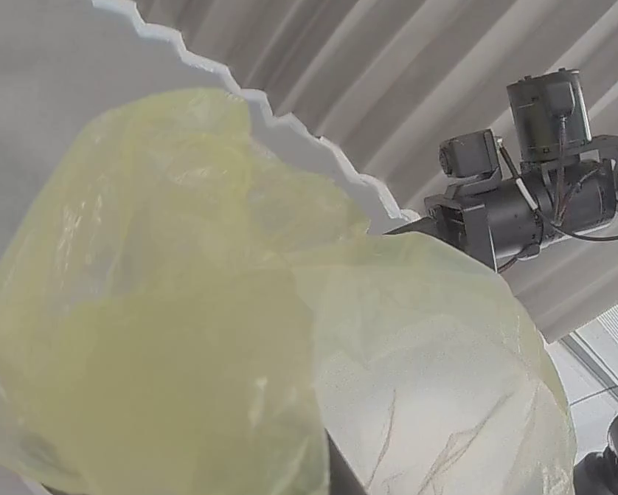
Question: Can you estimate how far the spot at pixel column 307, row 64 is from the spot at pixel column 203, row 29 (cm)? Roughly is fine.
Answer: Approx. 40 cm

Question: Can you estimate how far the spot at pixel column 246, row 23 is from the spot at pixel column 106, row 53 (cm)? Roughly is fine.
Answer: Approx. 50 cm

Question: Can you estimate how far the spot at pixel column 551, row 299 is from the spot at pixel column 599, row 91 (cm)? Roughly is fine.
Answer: Approx. 91 cm

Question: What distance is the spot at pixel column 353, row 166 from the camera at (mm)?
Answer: Approx. 1449 mm

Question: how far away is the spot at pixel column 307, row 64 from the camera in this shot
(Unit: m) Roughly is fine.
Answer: Approx. 1.21 m

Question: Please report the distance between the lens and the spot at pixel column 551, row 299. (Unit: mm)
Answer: Approx. 1563 mm

